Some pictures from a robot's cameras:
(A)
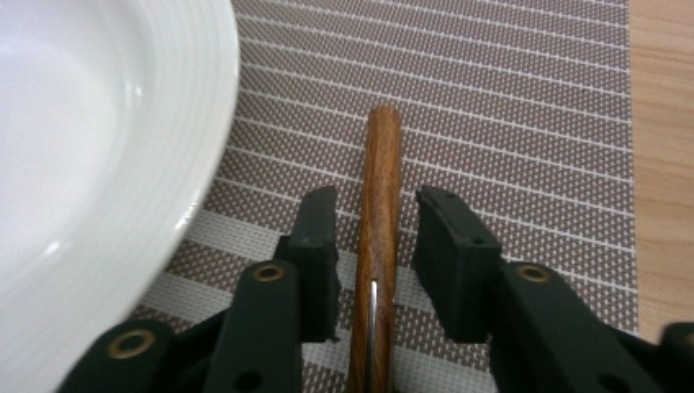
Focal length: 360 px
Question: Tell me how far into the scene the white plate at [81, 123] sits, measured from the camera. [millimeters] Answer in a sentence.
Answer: The camera's distance to the white plate at [81, 123] comes out to 124 millimeters.

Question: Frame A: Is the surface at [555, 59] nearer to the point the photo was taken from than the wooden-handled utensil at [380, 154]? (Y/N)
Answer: N.

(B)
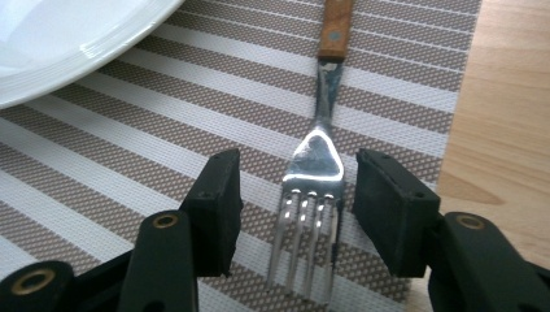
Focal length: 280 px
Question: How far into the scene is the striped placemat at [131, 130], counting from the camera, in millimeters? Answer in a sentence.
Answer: From where the picture was taken, the striped placemat at [131, 130] is about 136 millimeters away.

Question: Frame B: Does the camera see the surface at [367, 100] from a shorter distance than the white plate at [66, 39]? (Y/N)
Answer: Y.

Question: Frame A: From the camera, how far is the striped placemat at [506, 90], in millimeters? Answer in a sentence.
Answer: From where the picture was taken, the striped placemat at [506, 90] is about 135 millimeters away.

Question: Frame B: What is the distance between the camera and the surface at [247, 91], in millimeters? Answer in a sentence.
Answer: The estimated depth of the surface at [247, 91] from the camera is 136 millimeters.

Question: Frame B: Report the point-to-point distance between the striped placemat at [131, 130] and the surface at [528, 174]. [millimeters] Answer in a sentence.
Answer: The striped placemat at [131, 130] and the surface at [528, 174] are 167 millimeters apart.

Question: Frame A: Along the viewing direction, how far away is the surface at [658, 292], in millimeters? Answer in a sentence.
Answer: The depth of the surface at [658, 292] is 105 millimeters.

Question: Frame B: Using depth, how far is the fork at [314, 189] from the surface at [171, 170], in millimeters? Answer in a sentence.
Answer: The vector from the fork at [314, 189] to the surface at [171, 170] has a length of 65 millimeters.

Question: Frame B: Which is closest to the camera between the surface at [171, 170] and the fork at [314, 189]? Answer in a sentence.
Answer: Between the surface at [171, 170] and the fork at [314, 189], the lens is nearest to the fork at [314, 189].

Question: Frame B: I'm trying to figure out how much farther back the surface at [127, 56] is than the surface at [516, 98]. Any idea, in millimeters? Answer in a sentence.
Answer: The extra depth of the surface at [127, 56] over the surface at [516, 98] is 42 millimeters.

